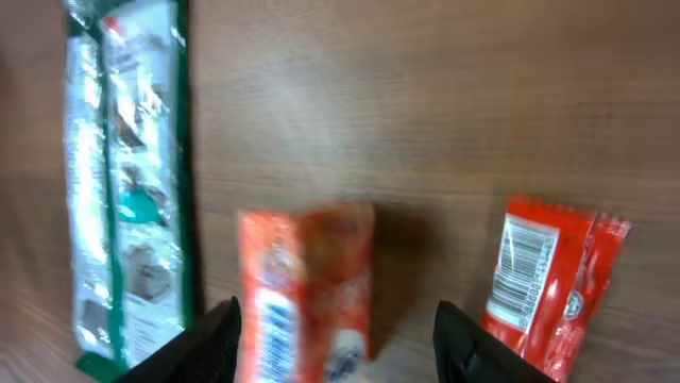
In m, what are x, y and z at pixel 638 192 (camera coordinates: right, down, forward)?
(0.089, 0.000, 0.100)

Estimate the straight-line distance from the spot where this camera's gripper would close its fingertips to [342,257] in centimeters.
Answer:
2.7

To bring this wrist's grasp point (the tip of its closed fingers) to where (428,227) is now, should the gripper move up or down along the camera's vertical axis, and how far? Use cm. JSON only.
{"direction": "up", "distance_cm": 2.1}

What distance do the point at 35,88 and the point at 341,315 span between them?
1.176 feet

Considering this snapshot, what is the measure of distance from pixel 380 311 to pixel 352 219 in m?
0.049

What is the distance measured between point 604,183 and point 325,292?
0.304 feet

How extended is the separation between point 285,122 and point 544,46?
108 mm

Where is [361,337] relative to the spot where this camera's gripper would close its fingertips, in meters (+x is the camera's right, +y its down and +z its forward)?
(0.010, 0.023, 0.042)

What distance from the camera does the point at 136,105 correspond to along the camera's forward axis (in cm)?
20.4

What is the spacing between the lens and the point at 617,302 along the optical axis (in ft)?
0.344

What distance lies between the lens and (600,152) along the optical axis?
104 mm

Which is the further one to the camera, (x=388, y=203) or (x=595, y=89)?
(x=388, y=203)

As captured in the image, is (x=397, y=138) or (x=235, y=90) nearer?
(x=397, y=138)

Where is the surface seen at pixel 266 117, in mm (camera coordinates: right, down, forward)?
(-35, -36, 171)

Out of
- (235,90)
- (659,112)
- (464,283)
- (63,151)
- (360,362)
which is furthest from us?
(63,151)

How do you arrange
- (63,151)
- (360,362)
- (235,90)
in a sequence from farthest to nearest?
(63,151)
(235,90)
(360,362)

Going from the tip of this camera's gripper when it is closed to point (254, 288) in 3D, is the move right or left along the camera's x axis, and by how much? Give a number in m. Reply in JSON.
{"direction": "left", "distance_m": 0.026}

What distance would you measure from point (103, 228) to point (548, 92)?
0.878ft

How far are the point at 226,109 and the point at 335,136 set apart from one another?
7.0cm

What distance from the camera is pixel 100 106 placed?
227mm

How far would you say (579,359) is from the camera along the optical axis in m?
0.111

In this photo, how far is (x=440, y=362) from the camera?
0.088 metres

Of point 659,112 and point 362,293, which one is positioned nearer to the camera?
point 659,112

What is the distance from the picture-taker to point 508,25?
11.4 centimetres

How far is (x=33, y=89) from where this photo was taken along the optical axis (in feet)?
1.021

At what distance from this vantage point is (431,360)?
137 mm

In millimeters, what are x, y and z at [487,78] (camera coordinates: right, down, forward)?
(52, -39, 119)
